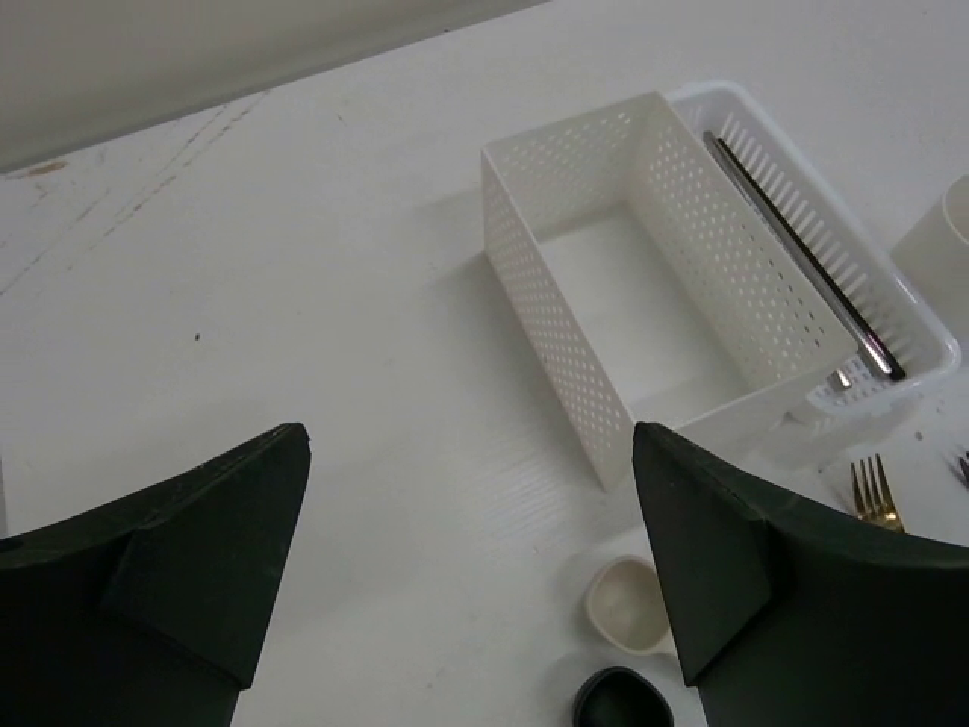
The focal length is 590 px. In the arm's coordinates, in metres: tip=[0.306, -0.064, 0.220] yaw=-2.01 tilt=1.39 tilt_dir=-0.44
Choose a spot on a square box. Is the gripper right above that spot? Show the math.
Square box: pixel (547, 318)
Spot straight below the gripper: (488, 579)
Gap right in the picture ≈ 0.036 m
Gap up in the picture ≈ 0.132 m
Picture right, in the arm's axes = (cos(yaw), sin(yaw)) = (cos(-2.01), sin(-2.01)) = (-0.425, -0.905)
Picture up, in the arm's axes = (-sin(yaw), cos(yaw)) = (0.905, -0.425)
Move = gap right × picture right + gap up × picture up = 0.036 × (-0.425, -0.905) + 0.132 × (0.905, -0.425) = (0.104, -0.089) m
Target = tip + move = (0.306, -0.064) + (0.104, -0.089) = (0.410, -0.153) m
Distance to move = √(0.104² + (-0.089)²) = 0.137 m
Lined up (within 0.02 m)? 0.137 ≥ 0.02, so no
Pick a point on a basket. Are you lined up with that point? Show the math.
Basket: pixel (909, 324)
Spot straight below the gripper: (488, 579)
Gap right in the picture ≈ 0.265 m
Gap up in the picture ≈ 0.142 m
Picture right, in the arm's axes = (cos(yaw), sin(yaw)) = (cos(-2.01), sin(-2.01)) = (-0.425, -0.905)
Picture up, in the arm's axes = (-sin(yaw), cos(yaw)) = (0.905, -0.425)
Move = gap right × picture right + gap up × picture up = 0.265 × (-0.425, -0.905) + 0.142 × (0.905, -0.425) = (0.016, -0.300) m
Target = tip + move = (0.306, -0.064) + (0.016, -0.300) = (0.322, -0.364) m
Distance to move = √(0.016² + (-0.300)²) = 0.300 m
Lined up (within 0.02 m)? 0.300 ≥ 0.02, so no
